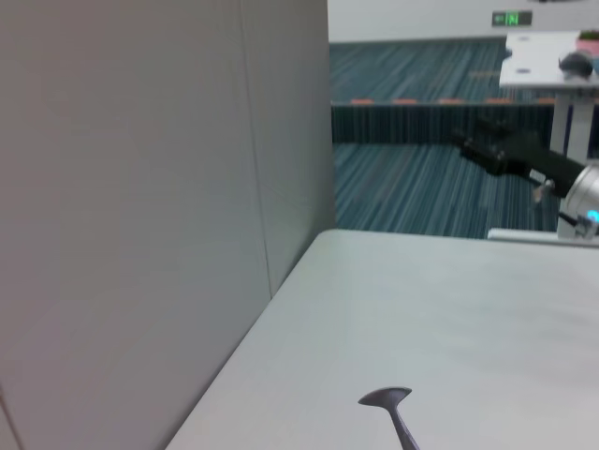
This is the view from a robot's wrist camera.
Is the point at (403, 336) more than 260 mm from where the picture was taken?
A) Yes
B) No
A
Along the viewing direction, how far away is the point at (472, 263)?
A) 361 mm
B) 768 mm
B
How far away from the viewer does the point at (498, 307) sit?
A) 1474 mm
B) 678 mm
C) 311 mm
D) 3207 mm
B
how about the point at (465, 395), is it farther than 400 mm from the camera
A) Yes
B) No
A
What distance separates the point at (131, 90) from the point at (498, 307)?
A) 476 mm
B) 1779 mm
C) 920 mm
A
What's the spatial distance between the point at (465, 395) and the point at (45, 304)?
A) 392 mm
B) 845 mm
C) 85 mm
D) 182 mm
A
Is the point at (414, 46) more distant from the camera than 2000 mm?
A) Yes
B) No
A
